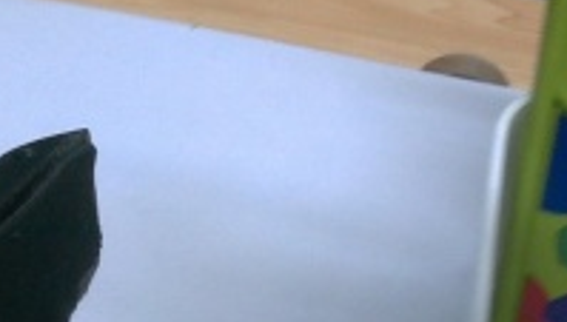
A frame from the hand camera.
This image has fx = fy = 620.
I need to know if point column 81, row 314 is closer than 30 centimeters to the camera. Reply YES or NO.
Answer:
YES.
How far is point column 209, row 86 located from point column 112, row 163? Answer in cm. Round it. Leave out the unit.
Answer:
6
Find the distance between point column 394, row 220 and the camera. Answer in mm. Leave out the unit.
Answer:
267
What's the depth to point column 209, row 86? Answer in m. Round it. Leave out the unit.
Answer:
0.32
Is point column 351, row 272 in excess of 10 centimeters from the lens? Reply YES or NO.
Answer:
YES.
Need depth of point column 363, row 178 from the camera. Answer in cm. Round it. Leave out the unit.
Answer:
28
